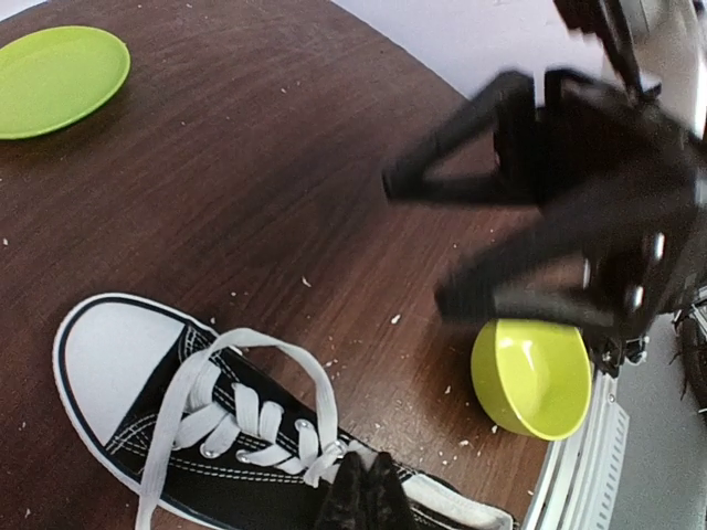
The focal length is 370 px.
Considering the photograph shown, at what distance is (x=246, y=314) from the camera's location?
0.22m

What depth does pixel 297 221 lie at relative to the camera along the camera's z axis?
0.856 feet

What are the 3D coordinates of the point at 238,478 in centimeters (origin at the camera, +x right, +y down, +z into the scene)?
(-5.7, 9.2, 14.6)

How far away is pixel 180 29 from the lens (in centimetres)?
29.8

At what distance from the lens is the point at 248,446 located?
0.14 m

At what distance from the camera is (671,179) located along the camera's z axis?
0.07 meters

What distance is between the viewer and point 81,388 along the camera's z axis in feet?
0.42

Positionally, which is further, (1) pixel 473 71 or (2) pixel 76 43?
(1) pixel 473 71

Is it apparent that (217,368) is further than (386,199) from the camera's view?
No

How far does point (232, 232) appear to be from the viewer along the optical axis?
0.768 ft

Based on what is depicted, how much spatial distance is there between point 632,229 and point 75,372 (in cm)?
20.9

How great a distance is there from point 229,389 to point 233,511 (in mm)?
60

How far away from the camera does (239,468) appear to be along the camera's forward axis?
14.7 cm

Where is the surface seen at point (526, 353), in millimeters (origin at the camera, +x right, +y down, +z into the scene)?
(141, 67, 295)

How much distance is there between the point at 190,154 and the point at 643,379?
1.862 ft

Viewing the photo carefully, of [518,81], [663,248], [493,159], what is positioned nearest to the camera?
[663,248]

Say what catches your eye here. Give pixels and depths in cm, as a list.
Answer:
- white toe cap [106,359]: 13.6 cm

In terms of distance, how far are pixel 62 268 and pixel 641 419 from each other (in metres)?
0.58
